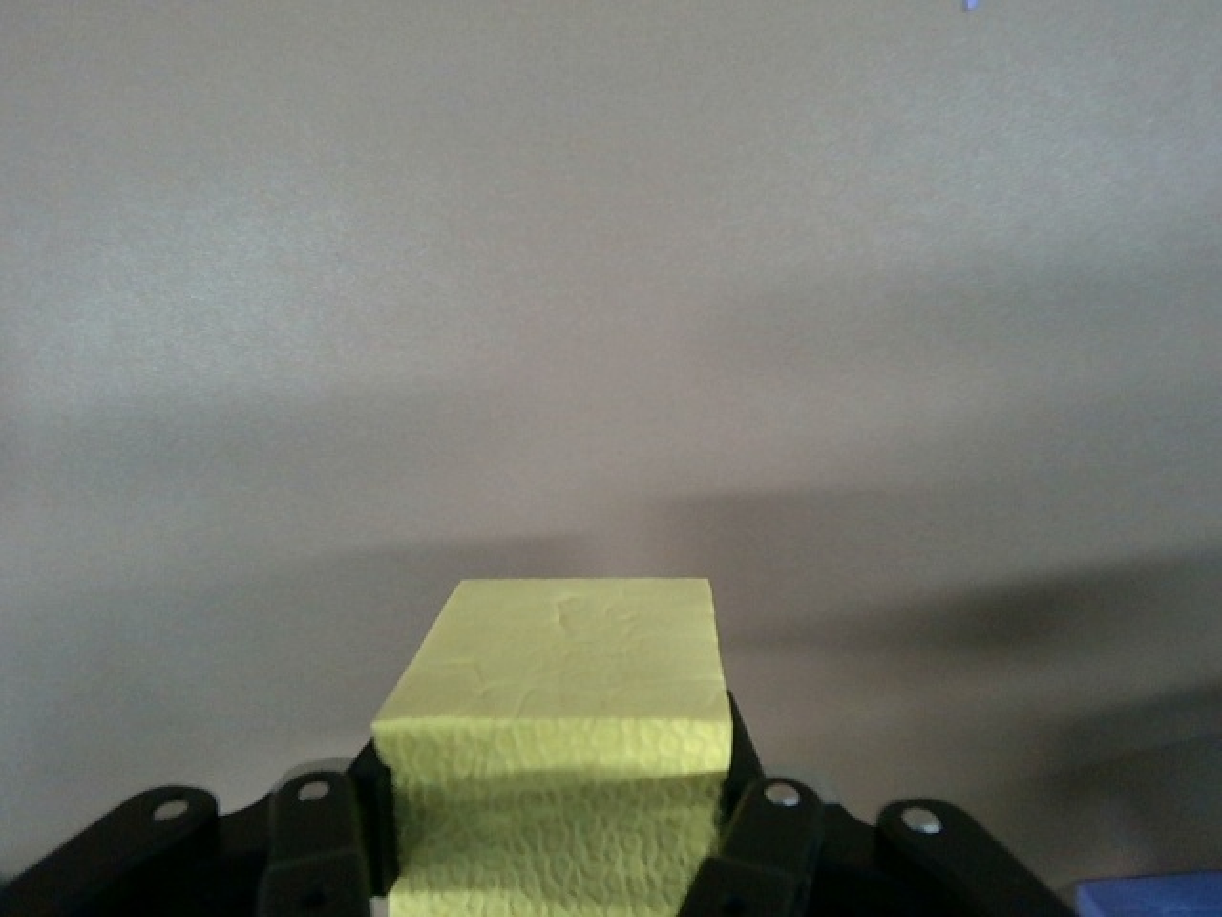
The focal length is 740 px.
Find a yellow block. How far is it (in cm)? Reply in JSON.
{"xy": [554, 730], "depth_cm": 12.2}
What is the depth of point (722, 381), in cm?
25.7
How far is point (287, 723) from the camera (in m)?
0.291
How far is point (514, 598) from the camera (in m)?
0.172
